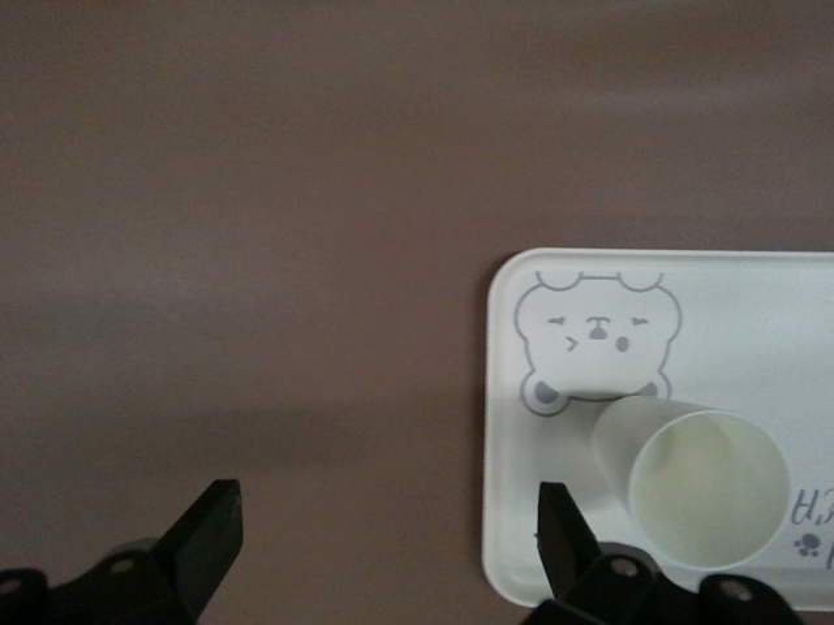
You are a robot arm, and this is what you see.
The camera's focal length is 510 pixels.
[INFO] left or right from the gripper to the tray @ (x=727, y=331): right
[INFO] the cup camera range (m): 0.311
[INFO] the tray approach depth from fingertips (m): 0.151
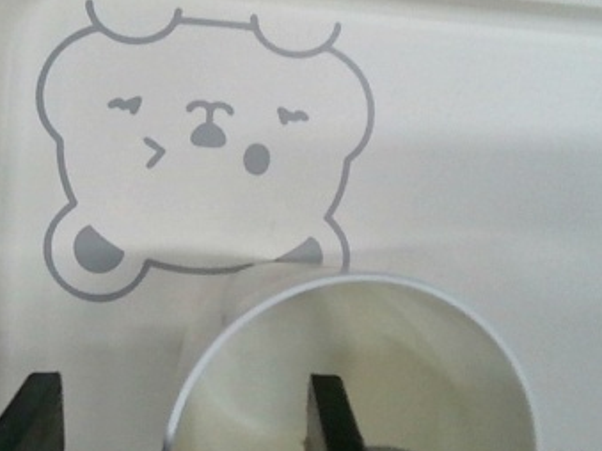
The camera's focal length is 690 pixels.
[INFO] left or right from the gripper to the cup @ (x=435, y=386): right
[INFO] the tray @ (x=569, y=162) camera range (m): 0.226
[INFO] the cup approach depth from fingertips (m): 0.024
